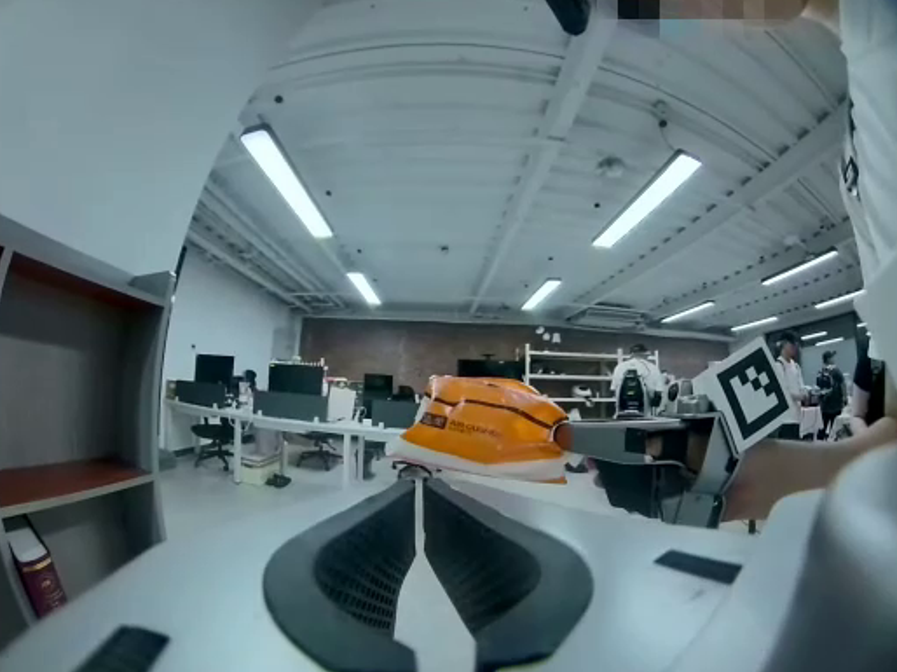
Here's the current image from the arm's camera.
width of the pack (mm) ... 78
